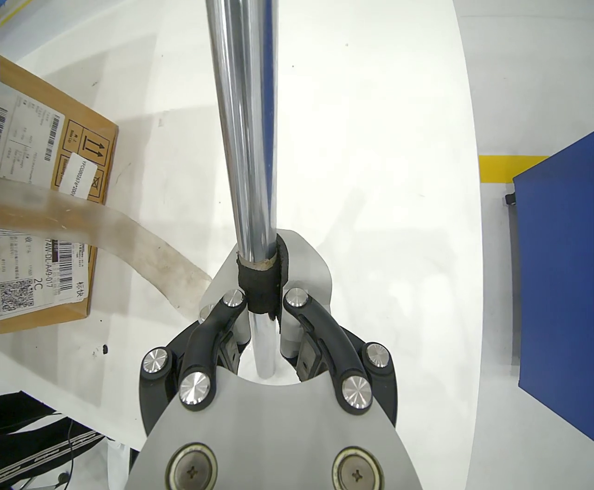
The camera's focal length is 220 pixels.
extra camera distance the spot at (186, 190) compared to the spot at (367, 61): 0.046 metres
camera range to the spot at (160, 90): 0.247 metres
the spot at (429, 409) camera range: 0.151 metres
the spot at (291, 49) depth (from camera): 0.202 metres
the spot at (108, 274) observed depth: 0.248 metres
the spot at (367, 61) → the spot at (429, 409) length: 0.278 metres
spatial distance the spot at (291, 49) to the spot at (160, 90): 0.155 metres
